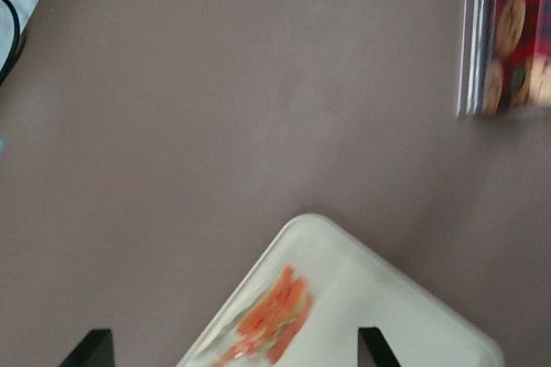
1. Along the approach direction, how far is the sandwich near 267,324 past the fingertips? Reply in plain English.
About 11.3 inches.
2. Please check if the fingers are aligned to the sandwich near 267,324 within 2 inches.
no
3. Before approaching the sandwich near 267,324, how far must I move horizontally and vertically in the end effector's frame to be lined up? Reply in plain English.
Move 0.4 inches right and 5.2 inches down.
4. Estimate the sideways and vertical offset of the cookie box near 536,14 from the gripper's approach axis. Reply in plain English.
Go 8.0 inches right and 6.2 inches up.
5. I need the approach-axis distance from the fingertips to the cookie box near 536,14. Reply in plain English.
Around 6.6 inches forward.
